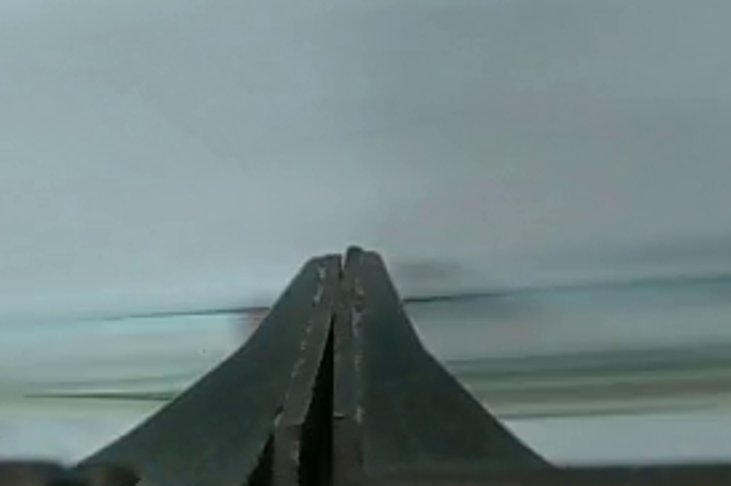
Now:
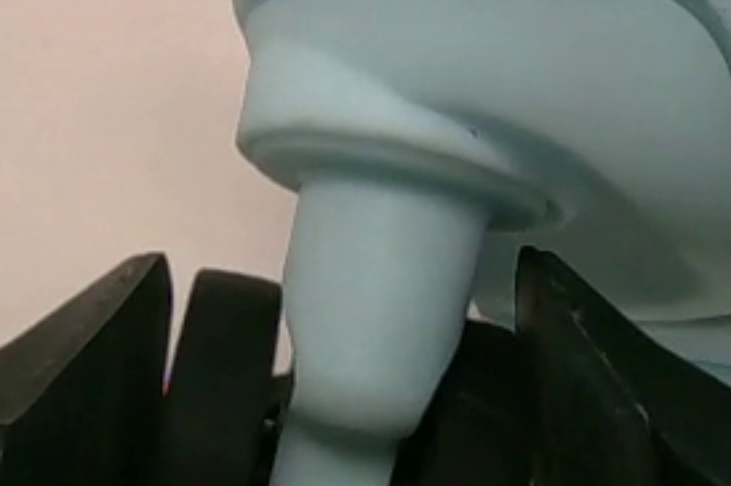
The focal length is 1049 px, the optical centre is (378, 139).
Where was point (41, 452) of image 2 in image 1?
on the gripper
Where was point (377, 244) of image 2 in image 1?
out of view
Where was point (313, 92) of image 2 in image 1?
out of view
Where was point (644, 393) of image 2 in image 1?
on the gripper
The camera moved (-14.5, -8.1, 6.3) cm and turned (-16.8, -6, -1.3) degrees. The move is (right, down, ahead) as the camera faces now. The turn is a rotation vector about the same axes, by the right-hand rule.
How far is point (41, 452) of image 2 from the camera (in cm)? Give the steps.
Same point in image 1: it moves with the camera, so can't triangulate
Estimated depth ≈ 9.3 cm
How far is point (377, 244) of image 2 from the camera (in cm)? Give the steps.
Same point in image 1: out of view, so can't triangulate
Estimated depth ≈ 12.0 cm
